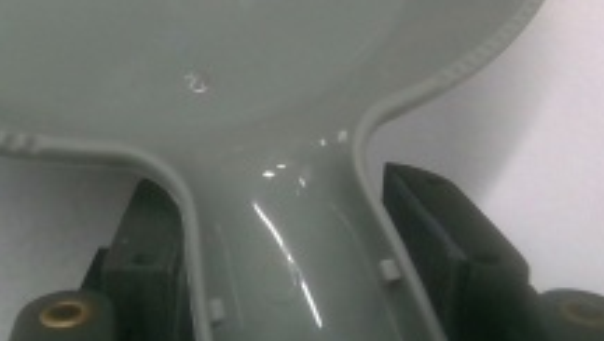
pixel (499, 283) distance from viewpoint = 7.6cm.
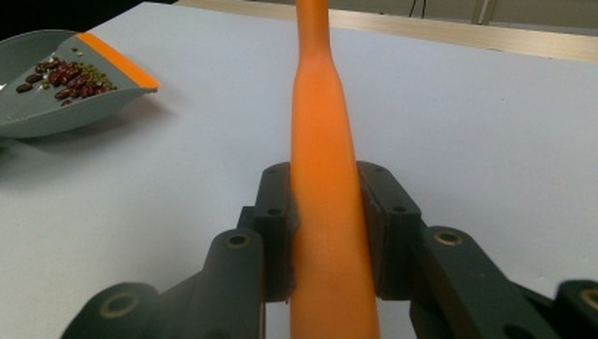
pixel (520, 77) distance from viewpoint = 28.6cm.
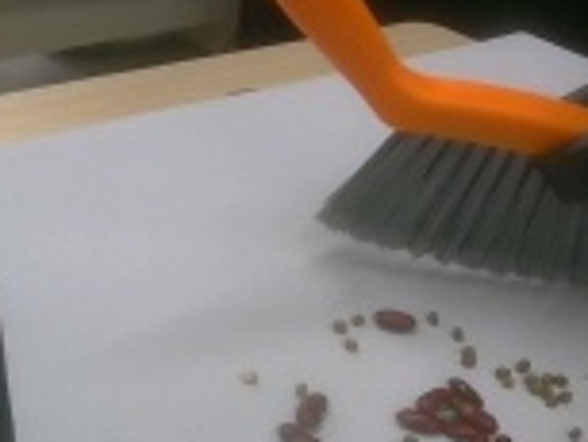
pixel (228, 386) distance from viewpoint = 28.6cm.
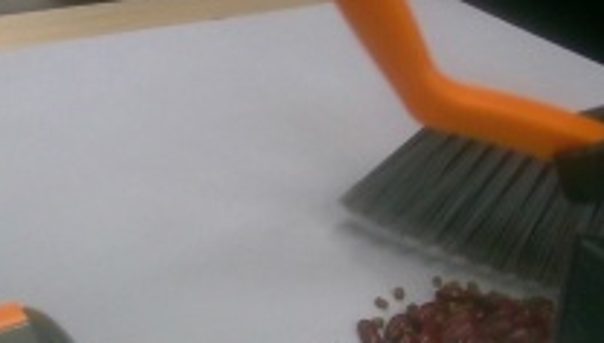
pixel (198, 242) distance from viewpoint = 28.6cm.
